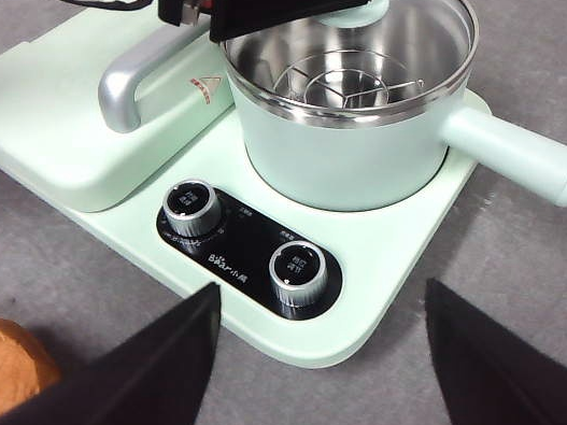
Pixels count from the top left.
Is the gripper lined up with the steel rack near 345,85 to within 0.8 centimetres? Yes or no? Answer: no
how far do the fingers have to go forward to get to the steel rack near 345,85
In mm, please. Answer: roughly 260 millimetres
